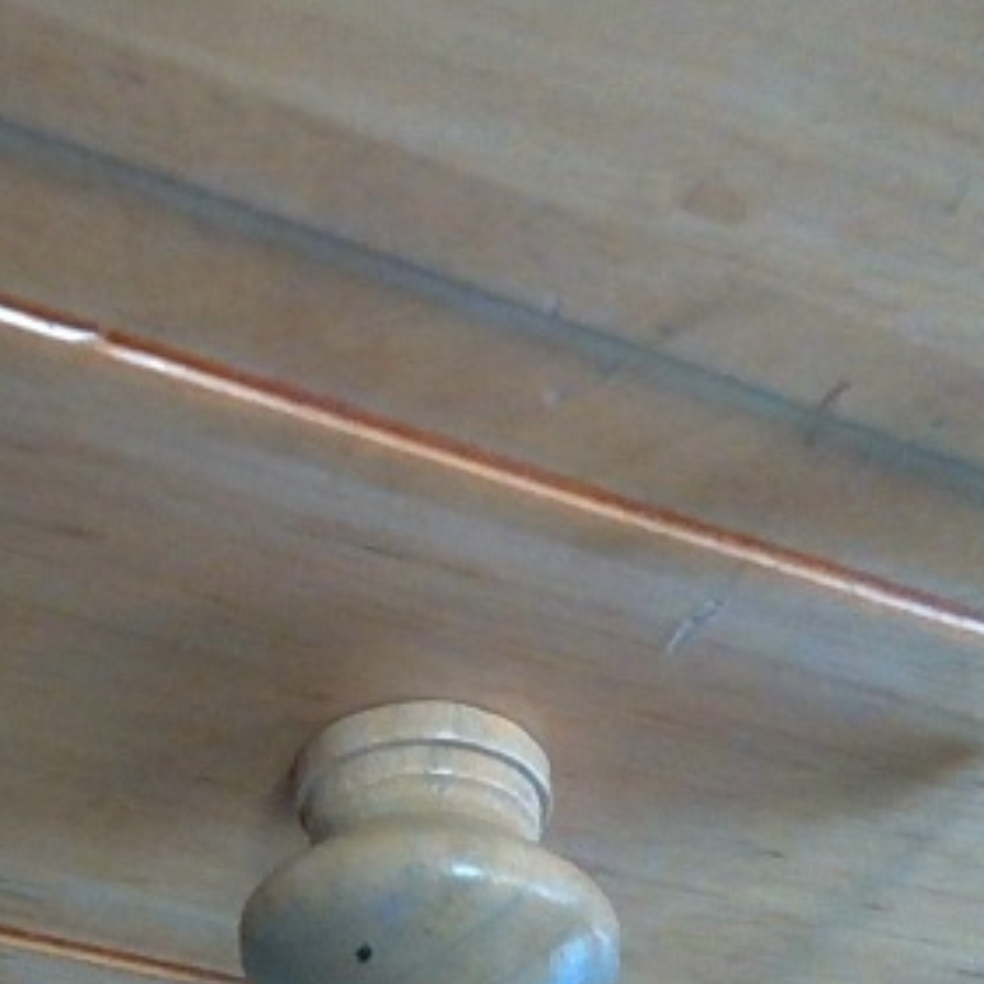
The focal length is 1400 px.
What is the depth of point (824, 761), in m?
0.101
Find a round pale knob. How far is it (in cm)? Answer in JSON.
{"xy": [432, 894], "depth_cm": 8.6}
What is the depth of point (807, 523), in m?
0.084
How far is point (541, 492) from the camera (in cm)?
8.3
